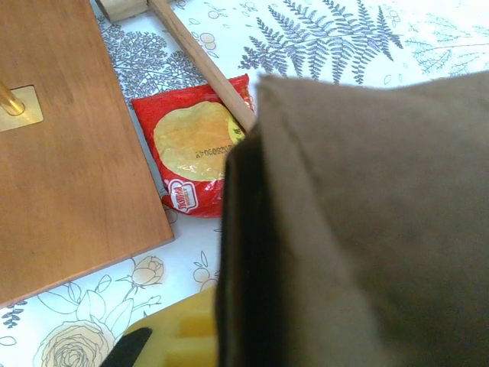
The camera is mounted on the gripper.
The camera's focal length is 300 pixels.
Is pulling the wooden mallet @ (116, 14) to the right in the photo a way to move it away from the red snack packet @ (191, 131)?
Answer: No
Moving a pointer leftward across the image, is the red snack packet @ (191, 131) reached after the wooden mallet @ (116, 14)?
Answer: No
